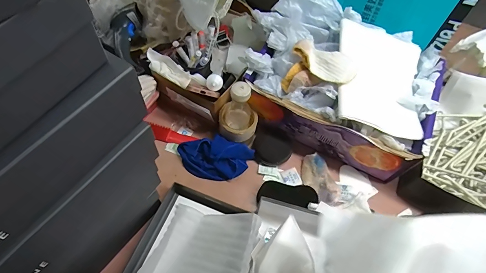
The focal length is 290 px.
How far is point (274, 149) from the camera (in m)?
0.698
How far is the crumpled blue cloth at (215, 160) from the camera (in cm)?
67.3
